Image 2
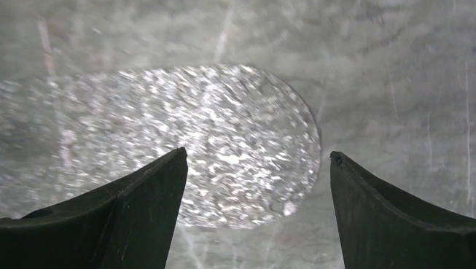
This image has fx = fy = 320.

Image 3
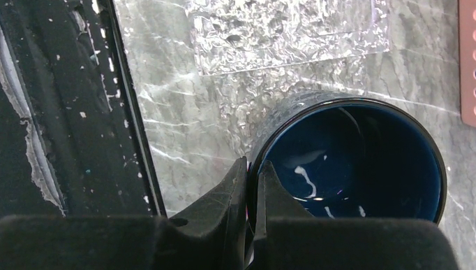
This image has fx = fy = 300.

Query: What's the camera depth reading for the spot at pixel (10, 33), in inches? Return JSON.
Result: {"value_in": 8.3}
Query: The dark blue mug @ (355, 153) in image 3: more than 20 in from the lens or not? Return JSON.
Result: {"value": false}
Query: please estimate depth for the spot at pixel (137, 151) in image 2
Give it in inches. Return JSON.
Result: {"value_in": 9.6}
